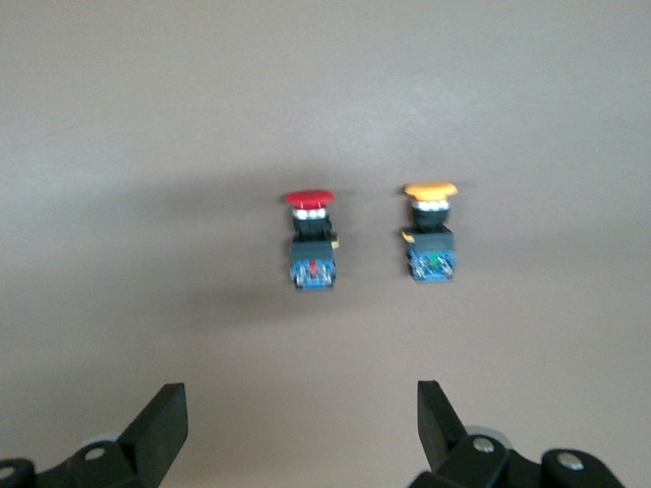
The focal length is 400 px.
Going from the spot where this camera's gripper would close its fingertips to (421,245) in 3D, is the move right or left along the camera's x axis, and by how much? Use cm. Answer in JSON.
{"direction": "right", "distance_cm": 8.5}

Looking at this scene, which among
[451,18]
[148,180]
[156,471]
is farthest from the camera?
[148,180]

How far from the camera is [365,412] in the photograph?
376 millimetres

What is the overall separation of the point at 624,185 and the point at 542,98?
0.342 feet

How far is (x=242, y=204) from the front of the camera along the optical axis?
332 mm

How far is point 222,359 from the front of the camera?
363 millimetres

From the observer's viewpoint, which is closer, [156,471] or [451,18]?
[156,471]

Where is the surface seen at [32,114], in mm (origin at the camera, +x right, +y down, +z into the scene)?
(-237, -106, 313)

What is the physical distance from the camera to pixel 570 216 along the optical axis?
0.334 m

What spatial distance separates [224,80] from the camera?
0.308 meters

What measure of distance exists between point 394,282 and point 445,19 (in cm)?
21.3

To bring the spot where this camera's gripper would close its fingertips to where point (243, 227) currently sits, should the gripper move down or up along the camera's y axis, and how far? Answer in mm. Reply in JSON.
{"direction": "up", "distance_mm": 75}

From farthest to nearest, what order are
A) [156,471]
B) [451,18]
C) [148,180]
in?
1. [148,180]
2. [451,18]
3. [156,471]

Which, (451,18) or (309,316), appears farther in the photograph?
(309,316)

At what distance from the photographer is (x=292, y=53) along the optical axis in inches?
11.97

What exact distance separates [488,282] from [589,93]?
17.2 cm

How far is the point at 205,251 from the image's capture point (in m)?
0.340

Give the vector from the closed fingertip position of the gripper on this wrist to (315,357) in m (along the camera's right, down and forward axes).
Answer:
(0.000, 0.043, 0.199)

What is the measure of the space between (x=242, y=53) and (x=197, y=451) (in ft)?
1.205

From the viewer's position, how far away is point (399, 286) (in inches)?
13.73

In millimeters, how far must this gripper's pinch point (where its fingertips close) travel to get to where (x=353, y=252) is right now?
189

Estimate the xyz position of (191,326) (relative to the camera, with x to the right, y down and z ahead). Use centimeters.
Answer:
(-12.3, 7.4, 35.5)

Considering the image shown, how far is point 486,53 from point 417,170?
0.103 m

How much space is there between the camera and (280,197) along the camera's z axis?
331mm

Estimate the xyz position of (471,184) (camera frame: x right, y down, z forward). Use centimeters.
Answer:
(12.0, -5.1, 32.8)

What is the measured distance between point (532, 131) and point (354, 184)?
151 mm

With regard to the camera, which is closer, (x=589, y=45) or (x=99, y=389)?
(x=589, y=45)
